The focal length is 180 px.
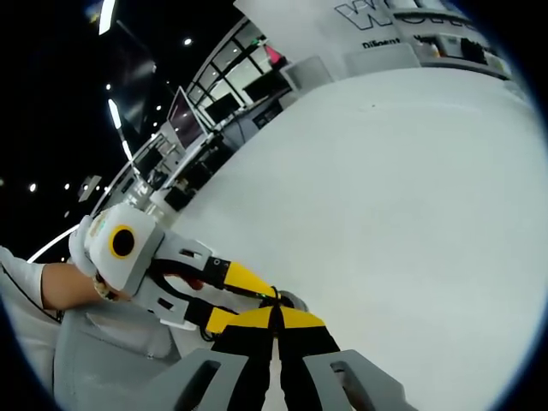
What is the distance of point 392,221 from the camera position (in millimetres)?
146

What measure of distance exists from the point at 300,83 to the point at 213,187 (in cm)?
158.6

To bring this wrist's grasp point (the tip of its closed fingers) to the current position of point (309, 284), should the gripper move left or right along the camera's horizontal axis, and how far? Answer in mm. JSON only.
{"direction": "right", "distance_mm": 26}

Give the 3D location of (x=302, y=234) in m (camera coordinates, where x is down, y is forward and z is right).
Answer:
(0.018, 0.201, 0.030)

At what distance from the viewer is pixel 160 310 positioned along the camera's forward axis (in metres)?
0.116

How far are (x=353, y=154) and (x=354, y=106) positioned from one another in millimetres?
252

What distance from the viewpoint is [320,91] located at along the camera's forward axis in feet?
2.419

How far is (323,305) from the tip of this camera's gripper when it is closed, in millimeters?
38

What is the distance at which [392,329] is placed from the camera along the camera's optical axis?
9.0 centimetres

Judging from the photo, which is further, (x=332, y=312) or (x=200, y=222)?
(x=200, y=222)

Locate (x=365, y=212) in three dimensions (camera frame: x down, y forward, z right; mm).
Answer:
(-5, 171, 92)

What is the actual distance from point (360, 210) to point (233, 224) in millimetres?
204

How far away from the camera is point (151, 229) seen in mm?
134

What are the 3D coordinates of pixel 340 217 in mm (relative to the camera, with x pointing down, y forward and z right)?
(0, 186, 69)

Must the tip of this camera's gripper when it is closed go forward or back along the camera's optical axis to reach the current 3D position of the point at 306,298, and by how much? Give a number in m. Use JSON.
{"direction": "forward", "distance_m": 0.022}

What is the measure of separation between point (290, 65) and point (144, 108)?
138.5 cm

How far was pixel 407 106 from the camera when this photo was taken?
253 mm

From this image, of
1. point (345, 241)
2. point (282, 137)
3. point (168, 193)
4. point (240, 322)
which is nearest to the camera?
point (240, 322)

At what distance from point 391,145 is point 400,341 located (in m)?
0.244

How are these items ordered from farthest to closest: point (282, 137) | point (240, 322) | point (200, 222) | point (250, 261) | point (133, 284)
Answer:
point (282, 137) > point (200, 222) > point (250, 261) > point (133, 284) > point (240, 322)

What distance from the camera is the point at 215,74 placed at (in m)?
2.922

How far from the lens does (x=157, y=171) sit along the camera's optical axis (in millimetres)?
3039

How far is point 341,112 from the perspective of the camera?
1.274 feet

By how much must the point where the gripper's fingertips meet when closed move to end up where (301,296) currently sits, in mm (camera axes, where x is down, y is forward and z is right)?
(9, 26, 19)

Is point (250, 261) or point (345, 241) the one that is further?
point (250, 261)

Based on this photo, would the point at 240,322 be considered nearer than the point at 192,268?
Yes

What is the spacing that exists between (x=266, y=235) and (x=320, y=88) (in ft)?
3.195
